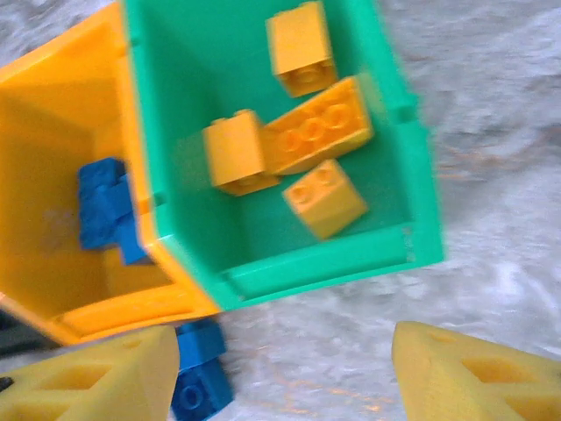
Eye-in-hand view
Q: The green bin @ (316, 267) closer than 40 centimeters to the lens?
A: yes
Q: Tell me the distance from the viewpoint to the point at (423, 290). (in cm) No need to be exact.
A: 19 centimeters from the camera.
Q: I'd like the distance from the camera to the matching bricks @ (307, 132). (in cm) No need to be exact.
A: 20 centimeters, roughly.
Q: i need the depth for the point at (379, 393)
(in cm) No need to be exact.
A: About 19 centimeters.
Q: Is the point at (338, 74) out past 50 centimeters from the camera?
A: no
